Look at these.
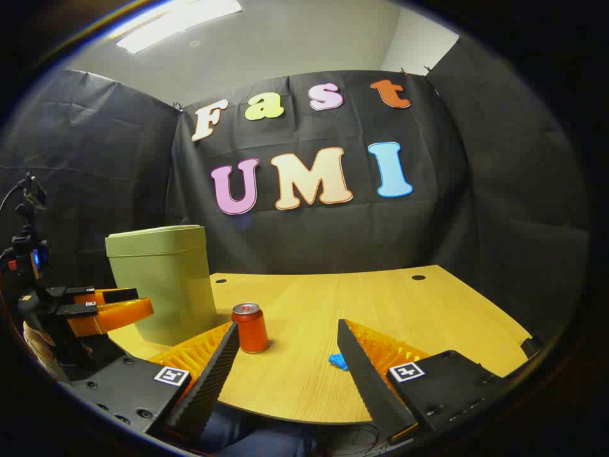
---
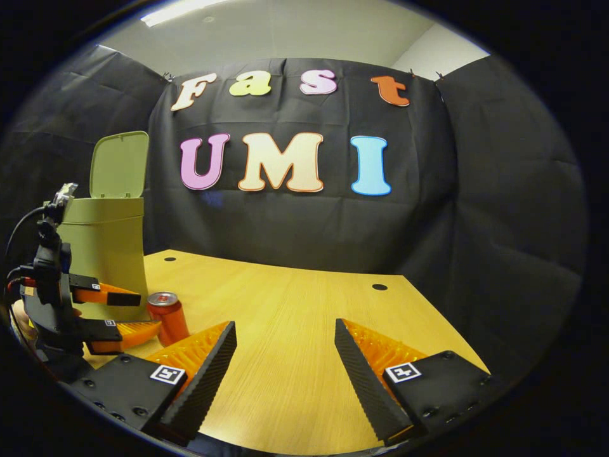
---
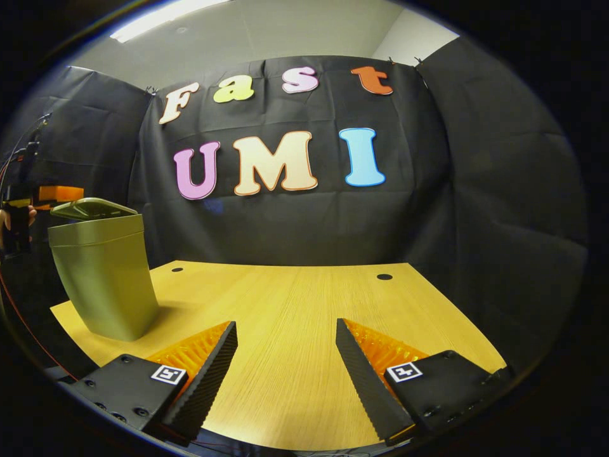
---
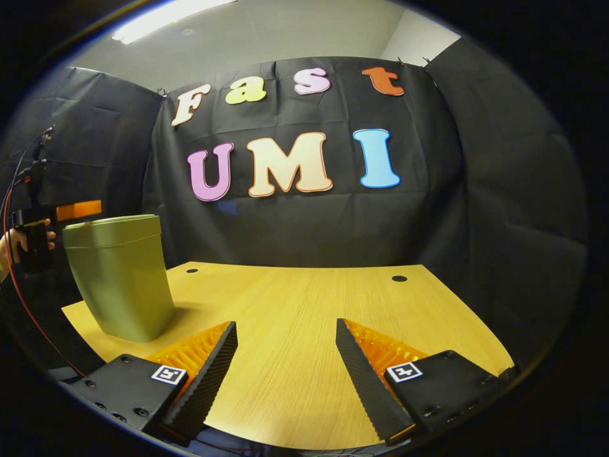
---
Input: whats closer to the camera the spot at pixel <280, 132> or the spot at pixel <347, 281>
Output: The spot at pixel <347, 281>
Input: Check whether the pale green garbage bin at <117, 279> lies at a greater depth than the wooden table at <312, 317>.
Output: No
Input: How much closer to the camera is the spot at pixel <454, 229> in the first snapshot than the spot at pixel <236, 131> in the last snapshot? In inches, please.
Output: 4.6 inches
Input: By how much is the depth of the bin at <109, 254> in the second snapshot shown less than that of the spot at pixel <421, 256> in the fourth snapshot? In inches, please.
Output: 20.2 inches
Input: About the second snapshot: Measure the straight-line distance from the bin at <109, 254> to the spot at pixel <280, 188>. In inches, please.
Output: 26.6 inches
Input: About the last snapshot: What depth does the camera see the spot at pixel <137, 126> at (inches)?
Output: 31.6 inches
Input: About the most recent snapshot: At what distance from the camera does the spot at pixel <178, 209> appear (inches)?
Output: 37.6 inches
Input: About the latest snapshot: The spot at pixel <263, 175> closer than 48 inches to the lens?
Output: Yes
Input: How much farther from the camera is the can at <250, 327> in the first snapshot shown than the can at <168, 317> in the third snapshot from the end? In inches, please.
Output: 3.2 inches
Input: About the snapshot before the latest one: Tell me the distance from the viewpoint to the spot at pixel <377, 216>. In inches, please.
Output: 30.2 inches
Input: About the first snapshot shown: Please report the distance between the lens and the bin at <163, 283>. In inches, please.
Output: 11.7 inches
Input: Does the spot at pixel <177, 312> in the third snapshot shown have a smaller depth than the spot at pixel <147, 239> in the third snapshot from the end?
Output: Yes
